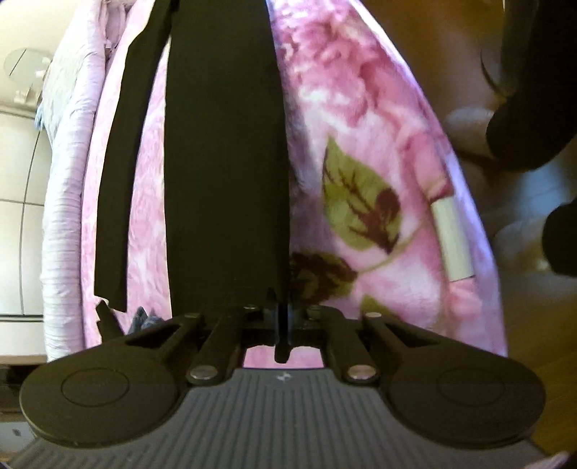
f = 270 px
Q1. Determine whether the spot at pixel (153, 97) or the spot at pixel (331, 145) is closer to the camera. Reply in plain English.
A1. Closer: the spot at pixel (331, 145)

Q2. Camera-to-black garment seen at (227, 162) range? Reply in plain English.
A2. Approximately 0.256m.

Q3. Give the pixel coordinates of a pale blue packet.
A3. I can't answer that: there isn't a pale blue packet in the photo.

